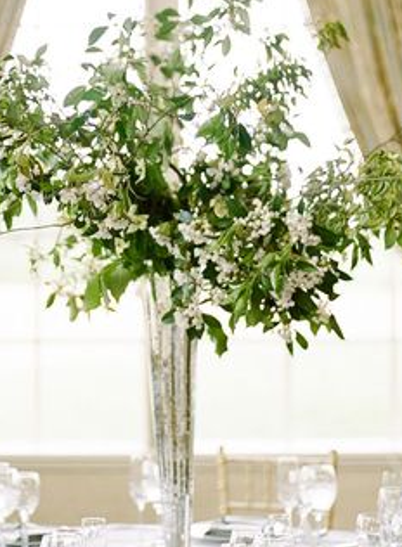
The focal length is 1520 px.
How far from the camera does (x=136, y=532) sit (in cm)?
412

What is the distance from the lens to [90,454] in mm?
5805

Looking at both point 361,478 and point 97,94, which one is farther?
point 361,478

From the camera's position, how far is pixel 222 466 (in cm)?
472

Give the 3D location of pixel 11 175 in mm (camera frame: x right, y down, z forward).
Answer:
(-389, -200, 3091)

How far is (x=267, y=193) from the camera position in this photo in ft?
10.5

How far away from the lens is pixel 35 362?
5883 millimetres

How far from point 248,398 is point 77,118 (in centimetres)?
644

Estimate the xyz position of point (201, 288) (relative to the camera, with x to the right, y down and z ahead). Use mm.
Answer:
(2, 30, 3143)

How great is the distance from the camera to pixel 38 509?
5793 mm

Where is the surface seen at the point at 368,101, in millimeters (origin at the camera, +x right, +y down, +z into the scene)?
(631, -650, 5718)

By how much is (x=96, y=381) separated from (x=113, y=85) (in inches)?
138

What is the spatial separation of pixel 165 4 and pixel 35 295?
4.02ft

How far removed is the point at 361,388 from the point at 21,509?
8405mm

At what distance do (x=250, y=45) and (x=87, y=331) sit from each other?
1283mm

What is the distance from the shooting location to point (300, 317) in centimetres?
313

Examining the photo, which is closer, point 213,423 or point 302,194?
point 302,194

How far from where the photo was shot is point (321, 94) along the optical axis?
583 centimetres

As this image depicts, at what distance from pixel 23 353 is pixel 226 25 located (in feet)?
9.25

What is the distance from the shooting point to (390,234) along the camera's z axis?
3.18 m

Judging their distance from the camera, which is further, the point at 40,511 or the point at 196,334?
the point at 40,511
